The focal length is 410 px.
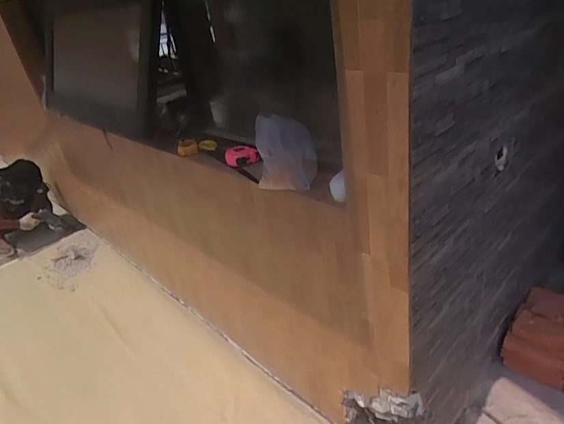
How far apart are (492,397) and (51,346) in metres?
2.072

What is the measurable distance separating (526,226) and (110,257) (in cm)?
239.1

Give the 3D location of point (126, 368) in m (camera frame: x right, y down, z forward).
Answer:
(-0.739, 0.745, 1.953)

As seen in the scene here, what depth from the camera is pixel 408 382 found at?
1.014 metres

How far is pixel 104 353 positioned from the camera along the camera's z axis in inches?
81.05

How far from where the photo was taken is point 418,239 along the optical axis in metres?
0.817

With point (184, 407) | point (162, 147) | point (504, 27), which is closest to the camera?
point (504, 27)

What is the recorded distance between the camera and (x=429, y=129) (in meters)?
0.727

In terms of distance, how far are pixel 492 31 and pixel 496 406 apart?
1.261m

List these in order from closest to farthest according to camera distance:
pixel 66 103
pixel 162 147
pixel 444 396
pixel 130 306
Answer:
pixel 444 396 < pixel 162 147 < pixel 66 103 < pixel 130 306

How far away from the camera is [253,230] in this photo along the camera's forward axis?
4.066 ft

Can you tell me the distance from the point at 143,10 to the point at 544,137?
1.347m

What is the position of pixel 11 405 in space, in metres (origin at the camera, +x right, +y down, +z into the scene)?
(-1.201, 0.861, 1.827)

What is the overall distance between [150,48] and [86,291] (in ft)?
5.228

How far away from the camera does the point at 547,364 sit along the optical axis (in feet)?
4.514

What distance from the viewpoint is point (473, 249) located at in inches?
42.55

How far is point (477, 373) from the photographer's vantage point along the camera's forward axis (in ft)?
4.577

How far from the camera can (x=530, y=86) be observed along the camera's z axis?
1003mm

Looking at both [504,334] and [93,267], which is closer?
[504,334]

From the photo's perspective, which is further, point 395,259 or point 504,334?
point 504,334

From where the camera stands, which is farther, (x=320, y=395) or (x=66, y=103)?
(x=66, y=103)

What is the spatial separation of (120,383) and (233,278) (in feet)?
2.985

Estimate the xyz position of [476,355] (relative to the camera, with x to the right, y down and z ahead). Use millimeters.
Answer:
(643, 472, 1355)
